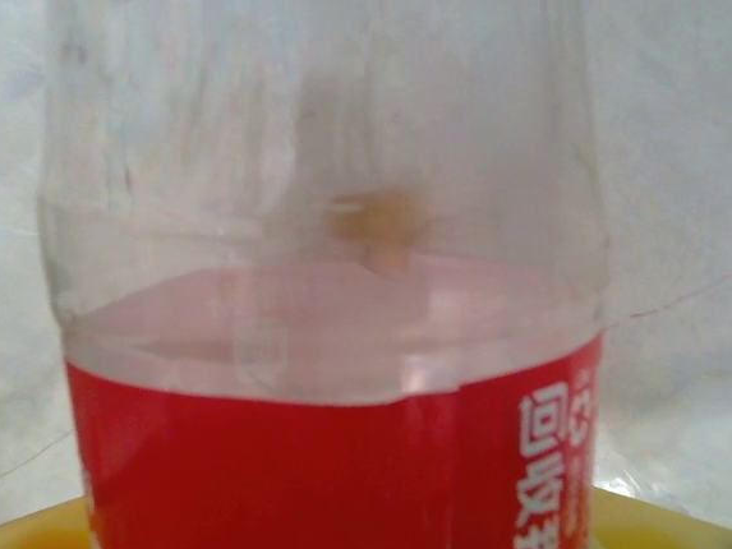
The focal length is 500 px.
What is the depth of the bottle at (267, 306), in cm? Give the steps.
Physical size ≈ 12.8 cm
Opposite edges: (54, 306), (601, 306)
Size in the image = 601 − 54 = 547 px
Distance = focal length × physical size ÷ size in the image = 500 × 12.8 ÷ 547 = 11.7 cm
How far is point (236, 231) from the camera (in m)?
0.113
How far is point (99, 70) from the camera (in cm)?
11.1
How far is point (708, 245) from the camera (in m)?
0.096
